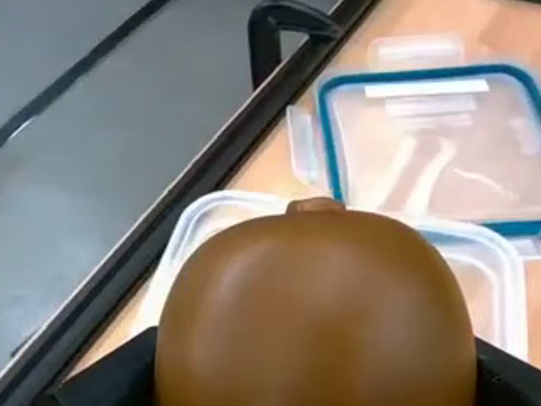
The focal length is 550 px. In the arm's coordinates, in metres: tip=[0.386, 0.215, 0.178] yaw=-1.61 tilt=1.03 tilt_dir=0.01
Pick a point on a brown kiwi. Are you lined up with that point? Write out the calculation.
Brown kiwi: at (310, 373)
Going straight down, the gripper lands at: (306, 353)
Offset right in the image ~ 0.000 m
Offset up in the image ~ -0.020 m
Image right, in the arm's axes = (cos(yaw), sin(yaw)) = (cos(-1.61), sin(-1.61)) = (-0.039, -0.999)
Image up, in the arm's axes = (-sin(yaw), cos(yaw)) = (0.999, -0.039)
Move = offset right * image right + offset up * image up = 0.000 * (-0.039, -0.999) + (-0.020) * (0.999, -0.039) = (-0.020, 0.001) m
Target = tip + move = (0.386, 0.215) + (-0.020, 0.001) = (0.366, 0.216) m
Distance to move = sqrt((-0.020)**2 + 0.001**2) = 0.02002 m
Lined up (within 0.02 m)? 0.02002 >= 0.02, so no
